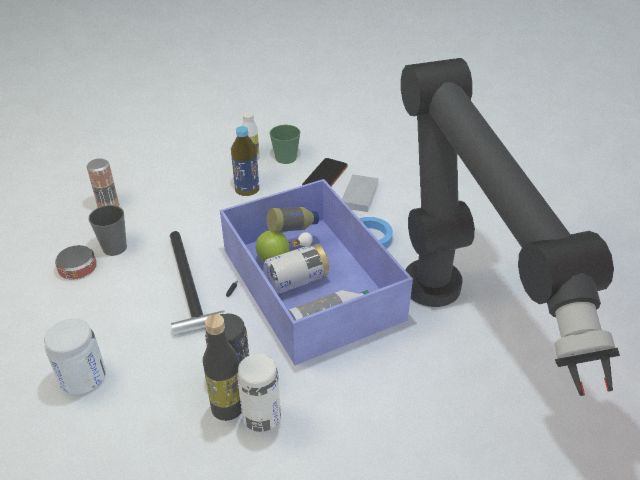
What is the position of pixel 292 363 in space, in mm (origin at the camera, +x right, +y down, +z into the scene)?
(-54, 241, 1311)

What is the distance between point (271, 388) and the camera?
1.123 m

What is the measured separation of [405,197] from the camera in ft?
5.645

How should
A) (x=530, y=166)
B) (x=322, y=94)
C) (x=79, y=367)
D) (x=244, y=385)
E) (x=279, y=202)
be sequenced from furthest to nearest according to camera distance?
(x=322, y=94)
(x=530, y=166)
(x=279, y=202)
(x=79, y=367)
(x=244, y=385)

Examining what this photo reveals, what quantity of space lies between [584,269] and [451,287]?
0.449 meters

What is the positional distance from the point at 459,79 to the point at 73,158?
3.727ft

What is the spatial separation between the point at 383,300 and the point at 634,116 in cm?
119.7

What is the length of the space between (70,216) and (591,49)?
6.055 feet

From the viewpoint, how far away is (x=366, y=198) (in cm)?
168.3

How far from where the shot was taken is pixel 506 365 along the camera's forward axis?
130.6 cm

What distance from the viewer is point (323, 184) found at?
5.164ft

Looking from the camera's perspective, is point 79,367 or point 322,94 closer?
point 79,367

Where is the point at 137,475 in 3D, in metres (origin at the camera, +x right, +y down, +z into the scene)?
(-0.307, 0.396, 1.130)

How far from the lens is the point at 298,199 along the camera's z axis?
5.148 ft

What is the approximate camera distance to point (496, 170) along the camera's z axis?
110.3 cm

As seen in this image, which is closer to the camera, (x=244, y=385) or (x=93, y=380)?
(x=244, y=385)

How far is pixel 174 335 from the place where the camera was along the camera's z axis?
4.461 feet

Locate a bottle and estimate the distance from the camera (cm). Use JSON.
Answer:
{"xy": [244, 163], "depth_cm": 166.1}
